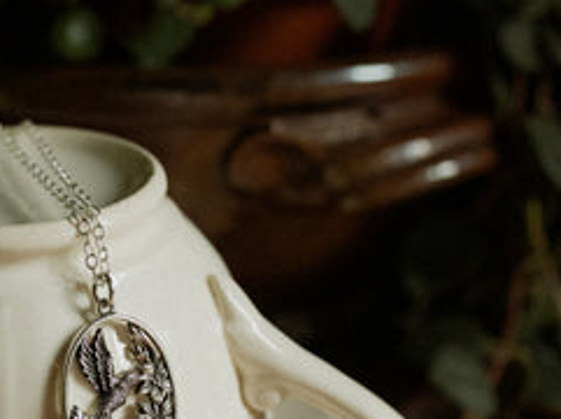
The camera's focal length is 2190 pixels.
> Depth-wise, which is further back, the terracotta pot at (261,147) or the silver necklace at (103,345)?
The terracotta pot, by depth.
> What distance separates the necklace chain at (68,203) from the camera?
The depth is 35.9 cm.
